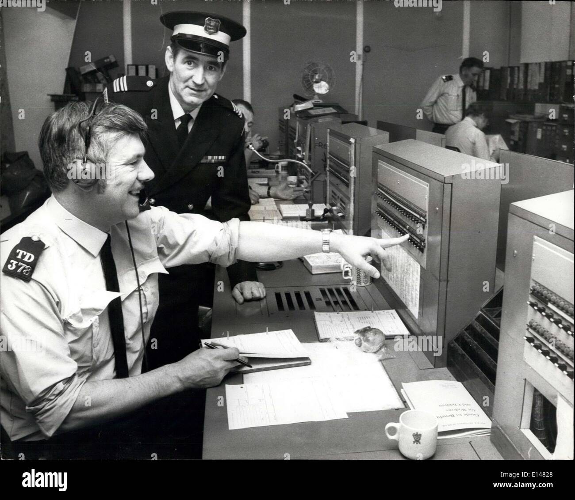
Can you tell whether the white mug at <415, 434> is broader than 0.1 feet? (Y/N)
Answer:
Y
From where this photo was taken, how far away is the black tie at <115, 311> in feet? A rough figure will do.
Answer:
Its depth is about 5 feet.
